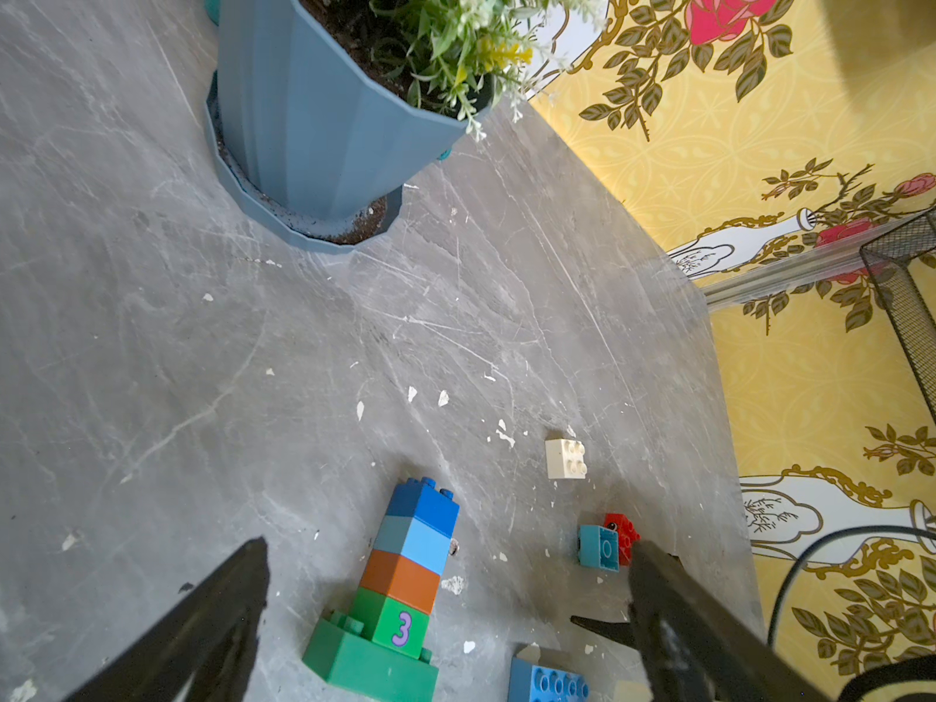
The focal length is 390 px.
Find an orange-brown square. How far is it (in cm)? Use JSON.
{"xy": [403, 580], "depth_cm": 21.1}
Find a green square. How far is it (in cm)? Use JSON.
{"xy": [394, 624], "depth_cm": 20.1}
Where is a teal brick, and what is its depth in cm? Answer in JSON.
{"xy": [599, 548], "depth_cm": 34.2}
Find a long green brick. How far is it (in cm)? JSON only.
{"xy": [371, 668], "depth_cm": 18.8}
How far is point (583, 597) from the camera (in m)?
0.347
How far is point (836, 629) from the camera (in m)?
0.588
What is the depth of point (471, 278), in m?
0.361
